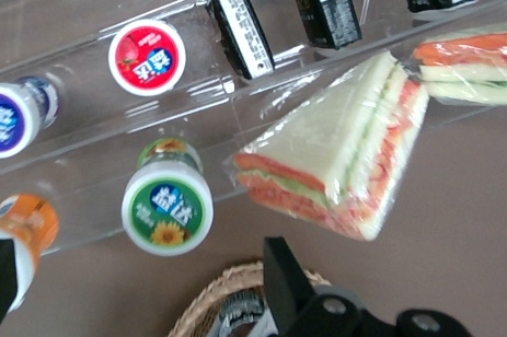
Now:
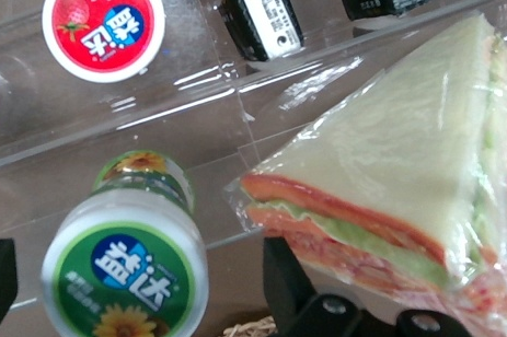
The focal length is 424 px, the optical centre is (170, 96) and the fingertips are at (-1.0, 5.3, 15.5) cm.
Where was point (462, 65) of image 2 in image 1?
[361, 89]
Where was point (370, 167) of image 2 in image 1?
[303, 149]
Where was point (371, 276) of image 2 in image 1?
[305, 210]
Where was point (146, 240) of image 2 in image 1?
[179, 187]
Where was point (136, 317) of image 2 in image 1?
[173, 229]
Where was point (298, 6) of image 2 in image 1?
[278, 28]
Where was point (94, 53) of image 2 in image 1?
[141, 77]
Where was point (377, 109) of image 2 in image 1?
[313, 114]
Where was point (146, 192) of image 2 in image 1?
[175, 162]
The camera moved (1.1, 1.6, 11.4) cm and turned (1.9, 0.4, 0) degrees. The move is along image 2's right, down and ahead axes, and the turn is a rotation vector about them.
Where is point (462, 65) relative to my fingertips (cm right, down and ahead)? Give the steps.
In image 1: (361, 89)
Lens distortion: small
Without the rotation = (361, 89) rotated by (-1.9, -0.4, 0) degrees = (357, 103)
Shift in x = 357 − 462 = -105 px
Pixels from centre = 357 − 170 = 187 px
Depth = (focal length × move right − pixels from centre × move ahead) / shift = (424 × 1.1 − 187 × 11.4) / (-105) = (466.4 − 2131.8) / (-105) = -1665.4 / (-105) = 15.9 cm
Right of the camera ≈ 11.2 cm
Down from the camera ≈ -1.2 cm
From the fingertips = (right, down, depth) − fingertips = (11.2, -1.2, 15.9) − (-1.0, 5.3, 15.5) = (12.2, -6.5, 0.4) cm
Between the fingers? no
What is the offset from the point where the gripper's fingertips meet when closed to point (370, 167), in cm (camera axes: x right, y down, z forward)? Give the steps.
In image 1: (303, 149)
Lens distortion: small
Without the rotation = (303, 149) rotated by (-1.9, -0.4, 0) degrees = (300, 163)
Shift in x = 300 − 370 = -70 px
Pixels from centre = 300 − 170 = 130 px
Depth = (focal length × move right − pixels from centre × move ahead) / shift = (424 × 1.1 − 130 × 11.4) / (-70) = (466.4 − 1482) / (-70) = -1015.6 / (-70) = 14.5 cm
Right of the camera = (x − centre x) × depth / focal length = (370 − 170) × 14.5 / 424 = 6.8 cm
Down from the camera = (y − centre y) × depth / focal length = (167 − 96) × 14.5 / 424 = 2.4 cm
From the fingertips = (right, down, depth) − fingertips = (6.8, 2.4, 14.5) − (-1.0, 5.3, 15.5) = (7.8, -2.9, -1.0) cm
Between the fingers? no
